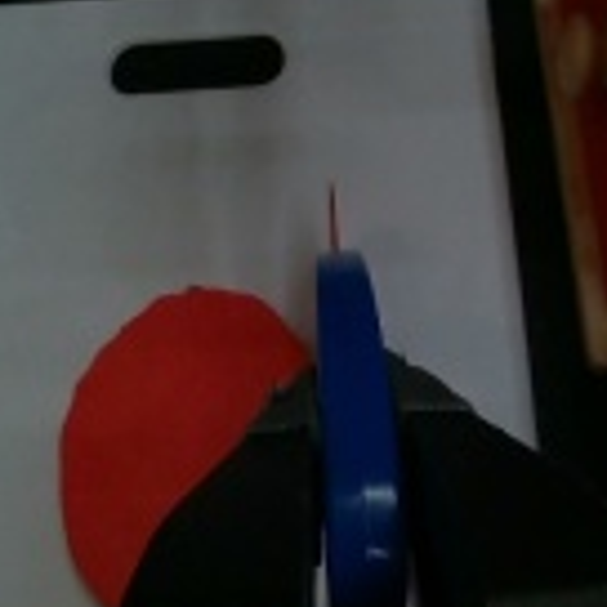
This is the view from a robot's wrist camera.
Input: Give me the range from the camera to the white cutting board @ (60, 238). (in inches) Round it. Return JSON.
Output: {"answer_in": 12}
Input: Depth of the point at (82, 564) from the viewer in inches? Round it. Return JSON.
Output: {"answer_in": 10}
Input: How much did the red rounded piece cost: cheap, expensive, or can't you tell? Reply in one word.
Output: Unknown
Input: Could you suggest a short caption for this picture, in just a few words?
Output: Gripper holding a blue object
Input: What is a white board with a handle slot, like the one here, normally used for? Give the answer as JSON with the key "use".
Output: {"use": "cutting food on"}
